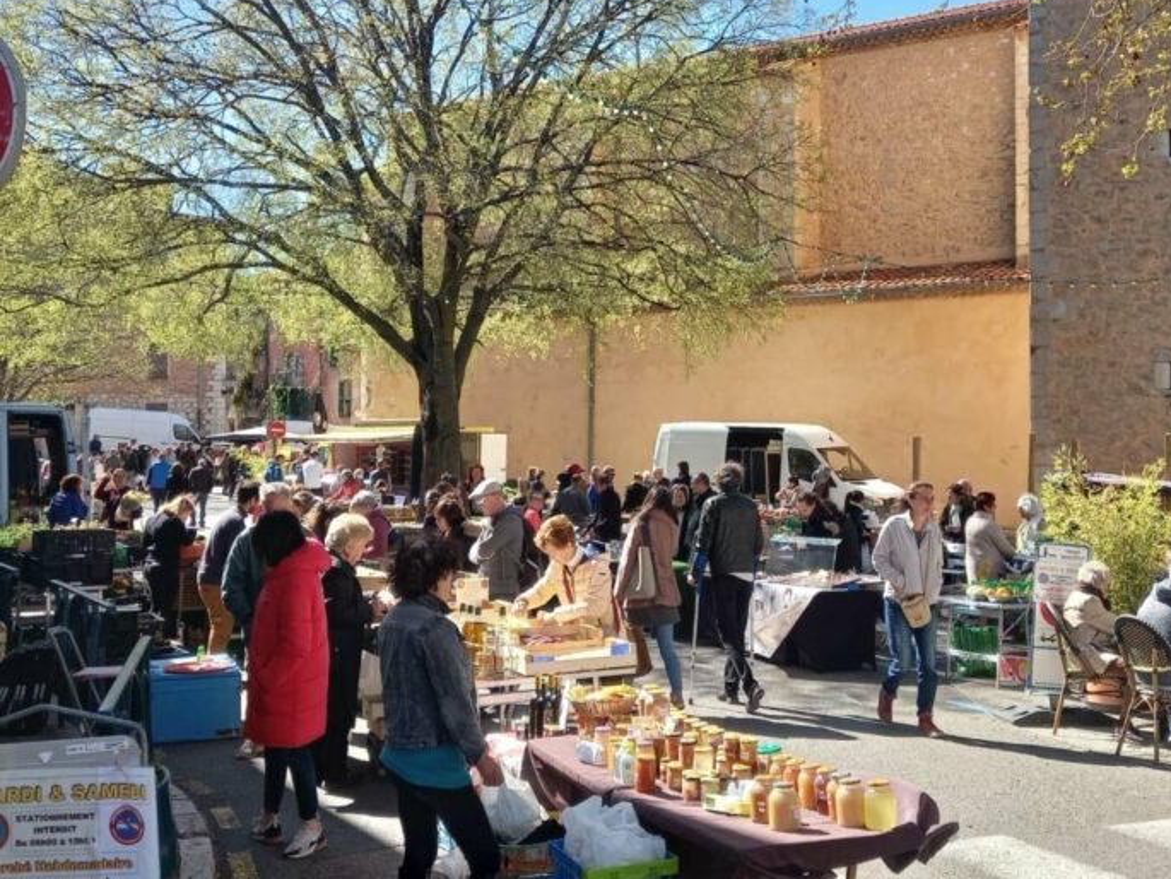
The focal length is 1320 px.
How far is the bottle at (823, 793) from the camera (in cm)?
473.4
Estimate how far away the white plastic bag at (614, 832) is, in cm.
452.3
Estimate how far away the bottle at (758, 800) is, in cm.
460.9
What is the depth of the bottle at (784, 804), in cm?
449.6
